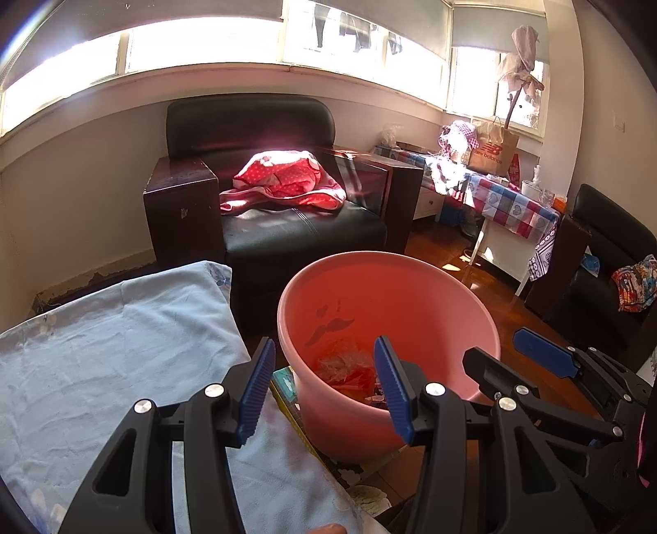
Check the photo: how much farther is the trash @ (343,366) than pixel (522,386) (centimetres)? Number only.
26.9

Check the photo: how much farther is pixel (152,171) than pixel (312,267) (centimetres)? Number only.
62.6

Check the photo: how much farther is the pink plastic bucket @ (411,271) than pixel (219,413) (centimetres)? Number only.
25.0

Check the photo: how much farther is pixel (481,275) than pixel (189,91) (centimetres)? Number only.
53.8

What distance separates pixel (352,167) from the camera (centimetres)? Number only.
92.2

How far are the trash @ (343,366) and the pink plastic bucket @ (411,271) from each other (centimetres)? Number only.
16.5

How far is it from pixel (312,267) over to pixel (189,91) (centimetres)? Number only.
113.0

